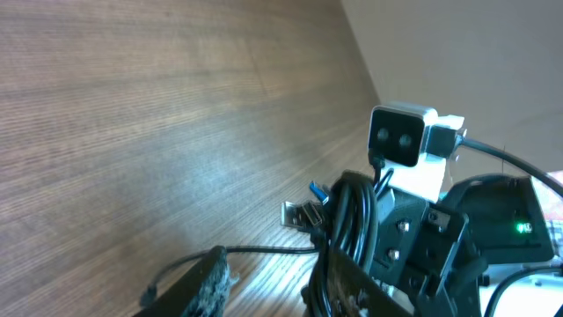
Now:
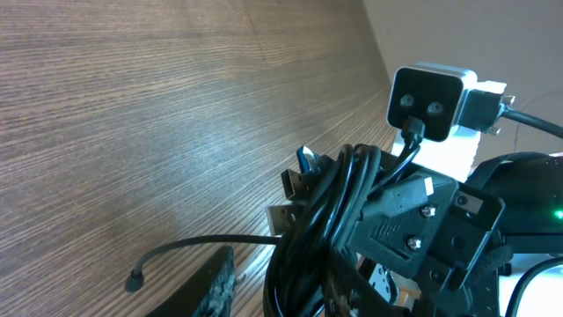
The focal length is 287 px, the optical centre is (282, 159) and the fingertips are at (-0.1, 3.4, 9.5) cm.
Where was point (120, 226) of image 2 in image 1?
[139, 244]
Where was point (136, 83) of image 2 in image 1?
[154, 116]
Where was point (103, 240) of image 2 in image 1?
[124, 256]
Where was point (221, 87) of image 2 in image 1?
[226, 118]
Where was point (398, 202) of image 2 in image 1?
[379, 219]
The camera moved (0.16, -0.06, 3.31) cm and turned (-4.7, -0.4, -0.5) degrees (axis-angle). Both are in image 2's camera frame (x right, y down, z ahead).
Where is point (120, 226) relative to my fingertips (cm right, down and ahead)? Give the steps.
In image 1: (139, 244)
Lens distortion: small
Corrected for the turn = (139, 244) rotated by (4.7, 0.4, 0.5) degrees = (144, 218)
Disparity in x = 144 - 120 = 24 px
Pixels from centre = 144 - 282 = -138 px
Depth = (focal length · move right - pixels from centre · move ahead) / disparity = (287 · 0.16 - (-138) · 3.31) / 24 = (45.92 - (-456.78)) / 24 = 502.7 / 24 = 20.9 cm
Right of the camera = (x - centre x) · depth / focal length = (120 - 282) · 20.9 / 287 = -11.8 cm
Down from the camera = (y - centre y) · depth / focal length = (226 - 159) · 20.9 / 287 = 4.9 cm
Offset = (right, down, depth) - fingertips = (-11.8, 4.9, 20.9) - (-0.1, 3.4, 9.5) = (-11.7, 1.5, 11.4) cm
If I closed now, would that point be between the fingertips? no
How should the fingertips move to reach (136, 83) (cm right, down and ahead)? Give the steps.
In image 1: (154, 116)
Lens distortion: small
Corrected for the turn = (154, 116) rotated by (4.7, 0.4, 0.5) degrees = (155, 91)
Disparity in x = 155 - 136 = 19 px
Pixels from centre = 155 - 282 = -127 px
Depth = (focal length · move right - pixels from centre · move ahead) / disparity = (287 · 0.16 - (-127) · 3.31) / 19 = (45.92 - (-420.37)) / 19 = 466.29 / 19 = 24.5 cm
Right of the camera ≈ -12.6 cm
Down from the camera ≈ -6.6 cm
Offset = (right, down, depth) - fingertips = (-12.6, -6.6, 24.5) - (-0.1, 3.4, 9.5) = (-12.5, -10.0, 15.0) cm
If I closed now, would that point be between the fingertips? no
